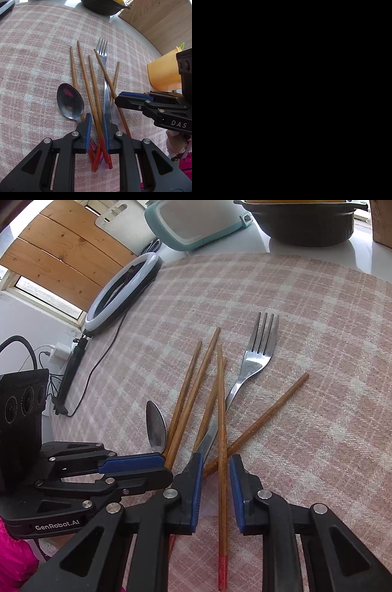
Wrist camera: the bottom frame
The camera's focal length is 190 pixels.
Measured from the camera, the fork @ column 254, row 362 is 5.9 inches away.
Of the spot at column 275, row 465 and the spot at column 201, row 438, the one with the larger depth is the spot at column 201, row 438.
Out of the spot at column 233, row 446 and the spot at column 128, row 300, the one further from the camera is the spot at column 128, row 300.
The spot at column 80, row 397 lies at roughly 13.5 inches from the camera.
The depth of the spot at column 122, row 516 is 2.4 inches.
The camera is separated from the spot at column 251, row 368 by 5.9 inches.
